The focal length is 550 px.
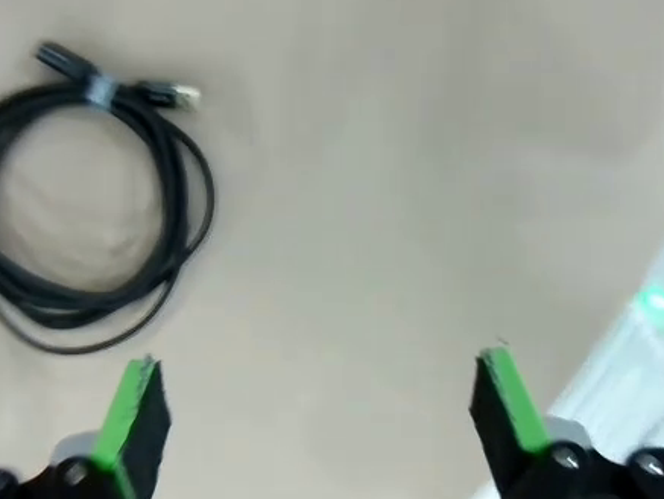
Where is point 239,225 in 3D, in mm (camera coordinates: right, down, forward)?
(-51, -13, 303)

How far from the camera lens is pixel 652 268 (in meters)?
0.410

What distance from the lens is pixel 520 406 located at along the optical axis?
0.371 feet

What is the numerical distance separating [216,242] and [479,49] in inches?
8.11

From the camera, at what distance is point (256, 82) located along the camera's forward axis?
0.294 meters

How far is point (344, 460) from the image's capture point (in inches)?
13.60

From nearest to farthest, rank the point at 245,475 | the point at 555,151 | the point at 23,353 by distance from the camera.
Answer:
the point at 23,353, the point at 245,475, the point at 555,151

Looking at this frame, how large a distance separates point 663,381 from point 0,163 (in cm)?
77.7

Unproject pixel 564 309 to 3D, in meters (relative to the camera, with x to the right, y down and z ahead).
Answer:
(0.172, 0.045, 0.383)

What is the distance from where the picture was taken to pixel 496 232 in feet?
1.163

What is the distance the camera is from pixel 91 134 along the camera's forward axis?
271 millimetres

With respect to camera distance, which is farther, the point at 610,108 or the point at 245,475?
the point at 610,108

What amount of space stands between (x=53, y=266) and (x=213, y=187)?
0.099 m

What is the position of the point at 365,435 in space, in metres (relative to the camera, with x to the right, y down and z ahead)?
(0.022, 0.122, 0.347)

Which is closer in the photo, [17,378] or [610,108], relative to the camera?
[17,378]

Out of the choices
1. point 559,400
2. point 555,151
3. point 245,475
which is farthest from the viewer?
point 559,400

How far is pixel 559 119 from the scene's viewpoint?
0.360m

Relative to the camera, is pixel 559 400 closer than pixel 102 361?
No

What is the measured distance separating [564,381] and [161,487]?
0.301 m

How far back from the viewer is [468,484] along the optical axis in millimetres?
381

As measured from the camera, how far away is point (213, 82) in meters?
0.287

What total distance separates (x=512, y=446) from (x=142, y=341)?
23.8cm

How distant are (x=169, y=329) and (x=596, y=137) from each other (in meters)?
0.323
